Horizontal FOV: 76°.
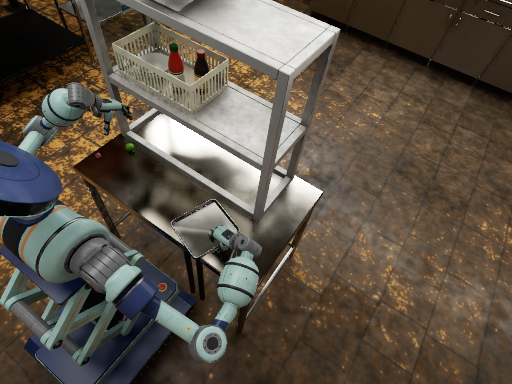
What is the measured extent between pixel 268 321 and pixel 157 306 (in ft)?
3.640

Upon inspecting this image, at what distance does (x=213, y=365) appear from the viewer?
5.575ft

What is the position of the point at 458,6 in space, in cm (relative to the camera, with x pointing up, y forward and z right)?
(172.3, 304.9, 188.1)

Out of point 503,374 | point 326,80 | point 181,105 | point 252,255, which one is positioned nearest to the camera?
point 252,255

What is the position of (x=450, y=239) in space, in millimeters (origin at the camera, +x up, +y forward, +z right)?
(-333, 2300, 1363)

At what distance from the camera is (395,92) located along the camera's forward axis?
324.9 centimetres

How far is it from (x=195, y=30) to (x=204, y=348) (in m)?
0.855

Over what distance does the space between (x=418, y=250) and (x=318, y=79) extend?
1.640m

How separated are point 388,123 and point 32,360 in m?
3.036

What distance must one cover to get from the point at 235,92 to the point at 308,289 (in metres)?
1.257

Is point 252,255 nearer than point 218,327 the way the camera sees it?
No

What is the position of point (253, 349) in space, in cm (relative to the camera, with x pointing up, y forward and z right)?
(-84.6, 176.2, -1.3)

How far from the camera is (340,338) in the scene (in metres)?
1.840

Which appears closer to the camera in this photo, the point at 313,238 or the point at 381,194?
the point at 313,238

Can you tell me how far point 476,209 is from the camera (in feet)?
8.143

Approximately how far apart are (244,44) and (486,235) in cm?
235.1

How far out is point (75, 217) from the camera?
2.863 feet

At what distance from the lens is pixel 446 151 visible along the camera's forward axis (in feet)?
9.265

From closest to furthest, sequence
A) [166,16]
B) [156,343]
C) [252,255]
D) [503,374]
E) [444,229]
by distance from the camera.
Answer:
[166,16]
[252,255]
[156,343]
[503,374]
[444,229]

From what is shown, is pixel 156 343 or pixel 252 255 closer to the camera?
pixel 252 255

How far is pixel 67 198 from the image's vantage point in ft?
7.170

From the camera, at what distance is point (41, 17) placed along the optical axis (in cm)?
295.1

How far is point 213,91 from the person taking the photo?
4.294 ft
